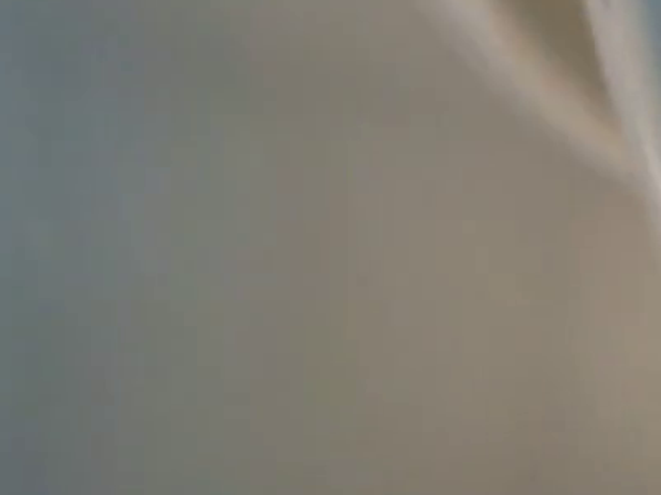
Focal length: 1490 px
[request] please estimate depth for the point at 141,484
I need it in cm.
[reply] About 13cm.
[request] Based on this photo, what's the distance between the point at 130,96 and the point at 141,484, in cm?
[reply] About 3cm, straight-line.
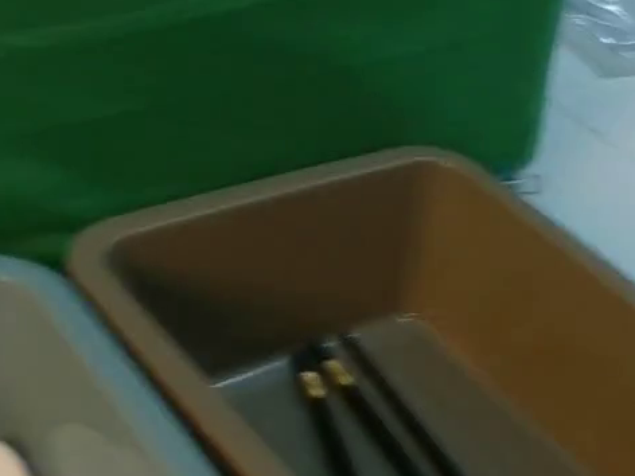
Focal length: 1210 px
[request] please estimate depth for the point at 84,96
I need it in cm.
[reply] About 50cm.
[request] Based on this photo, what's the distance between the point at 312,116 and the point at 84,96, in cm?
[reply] About 12cm, straight-line.
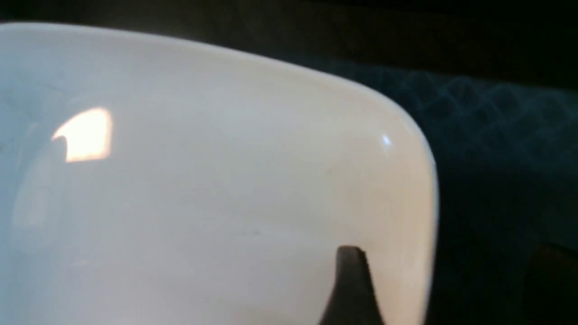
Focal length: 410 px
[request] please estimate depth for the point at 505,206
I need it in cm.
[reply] About 14cm.
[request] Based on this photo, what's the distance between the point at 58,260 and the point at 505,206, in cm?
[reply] About 22cm, straight-line.
